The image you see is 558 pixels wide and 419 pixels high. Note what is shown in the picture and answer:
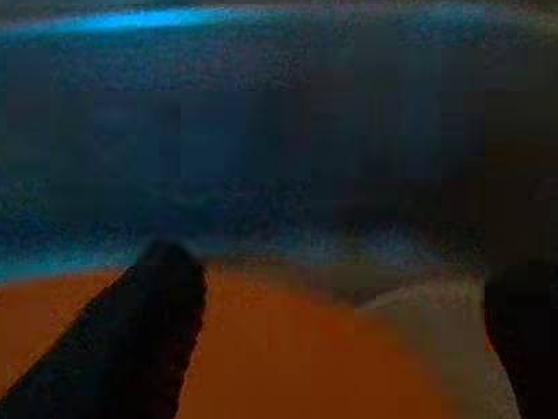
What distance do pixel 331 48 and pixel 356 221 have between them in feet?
0.337

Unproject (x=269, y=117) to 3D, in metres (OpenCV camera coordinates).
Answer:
(-0.005, -0.052, 0.311)

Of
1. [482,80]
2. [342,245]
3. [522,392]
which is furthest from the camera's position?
[342,245]

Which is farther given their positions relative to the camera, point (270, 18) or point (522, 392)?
point (270, 18)

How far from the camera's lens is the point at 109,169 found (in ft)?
1.082

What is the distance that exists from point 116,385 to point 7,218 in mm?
315

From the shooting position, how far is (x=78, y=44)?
0.296 metres

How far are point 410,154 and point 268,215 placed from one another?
95 mm

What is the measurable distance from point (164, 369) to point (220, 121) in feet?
0.803

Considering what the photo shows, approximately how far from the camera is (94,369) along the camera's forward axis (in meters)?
0.065

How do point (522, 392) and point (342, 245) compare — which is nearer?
point (522, 392)

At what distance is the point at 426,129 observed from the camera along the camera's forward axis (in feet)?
0.970

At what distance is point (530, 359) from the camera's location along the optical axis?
0.080 m

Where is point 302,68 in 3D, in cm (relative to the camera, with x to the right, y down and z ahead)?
(1.3, -7.6, 29.6)

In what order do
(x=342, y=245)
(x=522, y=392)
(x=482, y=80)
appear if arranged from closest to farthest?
(x=522, y=392)
(x=482, y=80)
(x=342, y=245)

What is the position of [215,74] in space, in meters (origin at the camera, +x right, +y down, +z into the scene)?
(-0.034, -0.073, 0.300)

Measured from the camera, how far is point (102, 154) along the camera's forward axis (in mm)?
325

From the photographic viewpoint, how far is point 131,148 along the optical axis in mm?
323

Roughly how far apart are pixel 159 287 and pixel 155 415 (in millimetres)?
18

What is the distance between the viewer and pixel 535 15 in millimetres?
258

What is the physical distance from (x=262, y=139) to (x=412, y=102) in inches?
3.41

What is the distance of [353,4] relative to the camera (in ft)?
0.923
